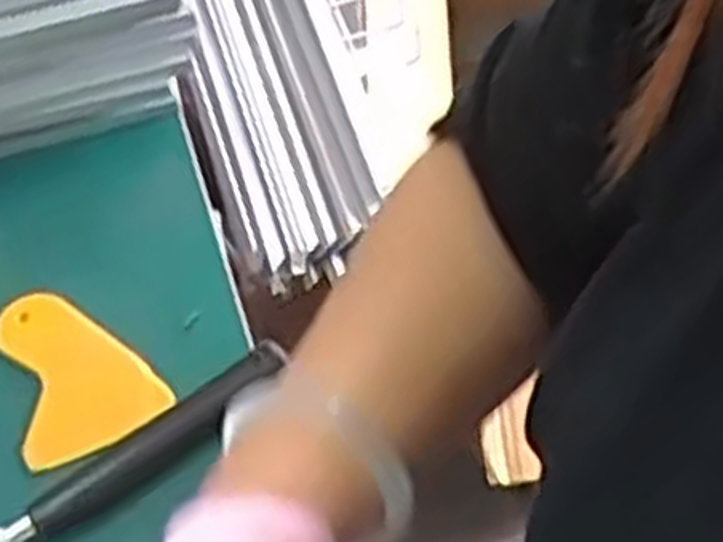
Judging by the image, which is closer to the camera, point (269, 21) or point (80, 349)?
point (80, 349)

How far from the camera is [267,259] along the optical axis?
0.826m

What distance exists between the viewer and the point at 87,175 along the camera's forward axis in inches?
28.19

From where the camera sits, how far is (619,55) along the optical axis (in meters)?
0.365

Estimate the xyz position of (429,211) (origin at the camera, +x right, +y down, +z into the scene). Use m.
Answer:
(0.028, -0.024, 0.499)

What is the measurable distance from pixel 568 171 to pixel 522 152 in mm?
21

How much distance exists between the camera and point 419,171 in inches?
20.30

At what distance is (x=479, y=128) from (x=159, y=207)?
0.307m

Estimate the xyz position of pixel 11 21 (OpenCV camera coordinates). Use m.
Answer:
(-0.178, -0.128, 0.652)

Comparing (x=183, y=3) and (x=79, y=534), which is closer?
(x=79, y=534)

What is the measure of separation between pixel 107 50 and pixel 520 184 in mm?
302

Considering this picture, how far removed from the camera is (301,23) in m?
1.032

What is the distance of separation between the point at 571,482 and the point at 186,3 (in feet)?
1.279

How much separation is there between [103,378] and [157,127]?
0.587ft

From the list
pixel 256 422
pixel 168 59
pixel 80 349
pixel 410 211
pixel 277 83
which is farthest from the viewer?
pixel 277 83

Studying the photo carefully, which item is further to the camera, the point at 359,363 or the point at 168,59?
the point at 168,59

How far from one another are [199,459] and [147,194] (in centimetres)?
20.1

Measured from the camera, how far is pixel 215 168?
76.3 cm

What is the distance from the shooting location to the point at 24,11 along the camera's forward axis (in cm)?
65.0

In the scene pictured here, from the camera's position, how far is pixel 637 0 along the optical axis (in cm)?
35.1

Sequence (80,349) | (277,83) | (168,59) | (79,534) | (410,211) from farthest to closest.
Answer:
(277,83) > (168,59) > (80,349) > (79,534) > (410,211)

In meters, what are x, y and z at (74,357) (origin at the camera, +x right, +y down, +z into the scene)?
(-0.140, 0.043, 0.615)

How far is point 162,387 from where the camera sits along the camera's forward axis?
60.1 centimetres
